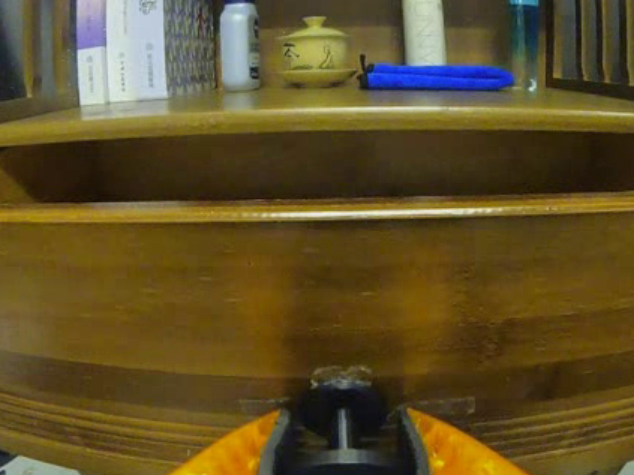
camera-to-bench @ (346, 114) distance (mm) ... 252
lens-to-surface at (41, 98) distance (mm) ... 368
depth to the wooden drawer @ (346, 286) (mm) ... 138
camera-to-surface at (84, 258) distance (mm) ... 141
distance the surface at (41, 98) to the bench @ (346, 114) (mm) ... 292
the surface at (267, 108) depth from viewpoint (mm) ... 265
